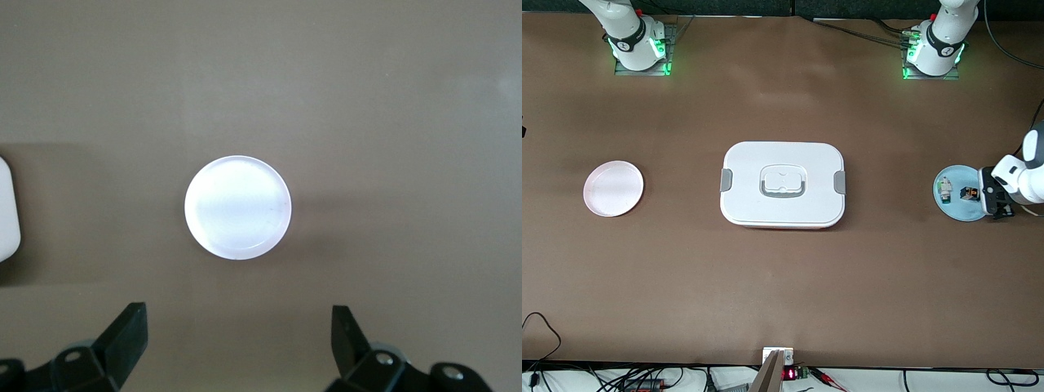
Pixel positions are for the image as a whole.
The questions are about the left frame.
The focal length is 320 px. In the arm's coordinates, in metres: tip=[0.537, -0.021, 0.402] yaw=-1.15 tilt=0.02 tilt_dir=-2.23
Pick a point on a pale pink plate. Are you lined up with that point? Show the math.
Pale pink plate: pixel (237, 208)
Where the gripper would land: (252, 200)
Gap right in the image: about -0.027 m
Gap up in the image: about -0.013 m
Image right, in the arm's axes = (cos(yaw), sin(yaw)) = (cos(-1.15), sin(-1.15)) = (0.408, -0.913)
Image up, in the arm's axes = (-sin(yaw), cos(yaw)) = (0.913, 0.408)
Move = gap right * image right + gap up * image up = -0.027 * (0.408, -0.913) + (-0.013) * (0.913, 0.408) = (-0.023, 0.019) m
Target = tip + move = (0.537, -0.021) + (-0.023, 0.019) = (0.514, -0.002) m
Distance to move = sqrt((-0.023)^2 + 0.019^2) = 0.030 m
Lined up (within 0.02 m)? 0.030 >= 0.02, so no
